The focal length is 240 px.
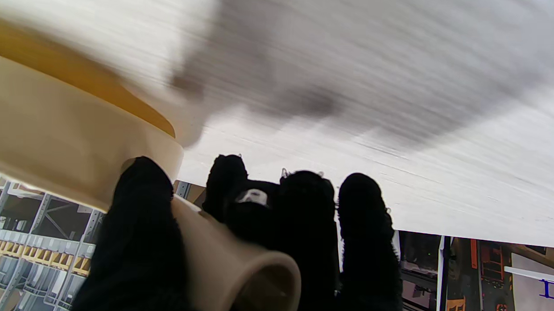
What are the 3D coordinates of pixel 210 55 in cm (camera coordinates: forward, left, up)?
(9.2, 2.5, 3.8)

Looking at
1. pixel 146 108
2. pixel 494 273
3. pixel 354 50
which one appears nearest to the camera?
pixel 354 50

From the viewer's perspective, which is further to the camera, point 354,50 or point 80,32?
point 80,32

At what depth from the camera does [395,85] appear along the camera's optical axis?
0.085 m

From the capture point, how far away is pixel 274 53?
83 mm

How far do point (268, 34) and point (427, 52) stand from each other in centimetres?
4.6

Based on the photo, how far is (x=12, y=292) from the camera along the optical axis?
57.5 cm

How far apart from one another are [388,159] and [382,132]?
39 mm

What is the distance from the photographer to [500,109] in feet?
0.273

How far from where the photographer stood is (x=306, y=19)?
0.221 ft

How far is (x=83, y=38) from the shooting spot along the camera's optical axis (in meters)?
0.102

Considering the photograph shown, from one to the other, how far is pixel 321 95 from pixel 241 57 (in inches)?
1.38

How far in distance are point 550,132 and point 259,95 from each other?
0.111m

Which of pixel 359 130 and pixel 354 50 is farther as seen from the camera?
pixel 359 130

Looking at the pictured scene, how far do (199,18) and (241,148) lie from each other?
13.7 centimetres

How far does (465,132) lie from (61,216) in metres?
0.862

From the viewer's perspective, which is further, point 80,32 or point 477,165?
point 477,165

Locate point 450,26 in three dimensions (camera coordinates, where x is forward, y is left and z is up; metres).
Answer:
(0.060, -0.042, 0.031)

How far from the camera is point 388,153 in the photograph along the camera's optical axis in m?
0.143

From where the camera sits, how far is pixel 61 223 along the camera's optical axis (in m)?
0.627

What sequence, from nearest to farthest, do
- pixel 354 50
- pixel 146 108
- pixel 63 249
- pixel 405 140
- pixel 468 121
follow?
pixel 354 50, pixel 468 121, pixel 405 140, pixel 146 108, pixel 63 249

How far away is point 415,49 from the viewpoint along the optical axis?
6.8cm

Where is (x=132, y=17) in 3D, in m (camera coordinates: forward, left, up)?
(0.082, 0.049, 0.047)
